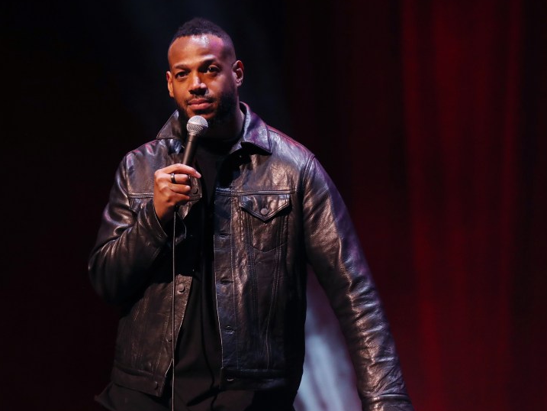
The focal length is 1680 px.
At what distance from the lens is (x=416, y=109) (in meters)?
6.76

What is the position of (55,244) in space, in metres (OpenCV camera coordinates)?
(-0.92, 0.16, 7.06)

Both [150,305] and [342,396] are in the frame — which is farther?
[342,396]

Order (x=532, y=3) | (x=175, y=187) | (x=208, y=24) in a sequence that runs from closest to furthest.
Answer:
(x=175, y=187) → (x=208, y=24) → (x=532, y=3)

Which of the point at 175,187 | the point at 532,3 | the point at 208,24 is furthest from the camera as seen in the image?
the point at 532,3

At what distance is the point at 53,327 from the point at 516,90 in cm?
213

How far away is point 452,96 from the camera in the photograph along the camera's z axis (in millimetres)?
6685

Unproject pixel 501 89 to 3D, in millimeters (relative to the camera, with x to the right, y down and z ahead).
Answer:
(887, -450, 6540)

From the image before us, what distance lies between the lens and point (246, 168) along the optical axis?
4766 millimetres

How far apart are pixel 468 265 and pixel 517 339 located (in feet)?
1.23

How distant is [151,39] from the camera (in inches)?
287

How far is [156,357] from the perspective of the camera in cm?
431

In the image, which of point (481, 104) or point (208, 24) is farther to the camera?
point (481, 104)

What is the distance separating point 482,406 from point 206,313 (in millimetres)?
2227

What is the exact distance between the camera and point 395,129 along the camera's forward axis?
6.84 metres

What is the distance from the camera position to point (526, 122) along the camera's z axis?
21.1 feet

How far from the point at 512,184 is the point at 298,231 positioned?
1.98 meters

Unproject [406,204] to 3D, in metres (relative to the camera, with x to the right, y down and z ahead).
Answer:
(0.53, 0.00, 6.76)

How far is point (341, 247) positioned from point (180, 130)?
656 millimetres

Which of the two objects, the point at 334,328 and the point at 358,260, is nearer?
the point at 358,260

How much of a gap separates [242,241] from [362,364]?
1.56 feet

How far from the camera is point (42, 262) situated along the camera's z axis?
23.1ft

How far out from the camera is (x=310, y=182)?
15.6 ft
